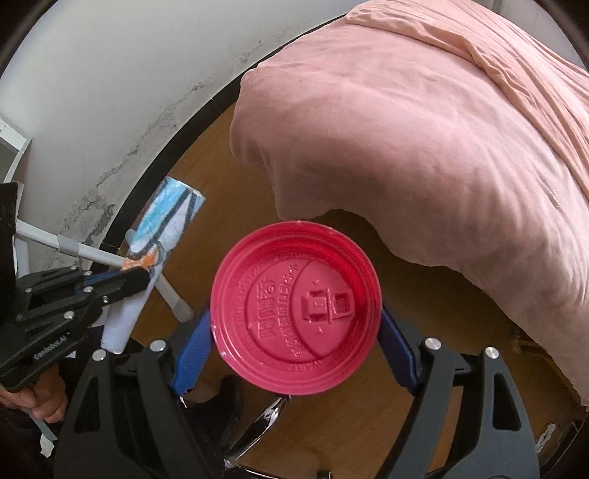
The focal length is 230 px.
Query: What depth would a depth sensor at the camera report for the red plastic cup lid? Answer in a sentence.
Result: It's 4.4 in away.
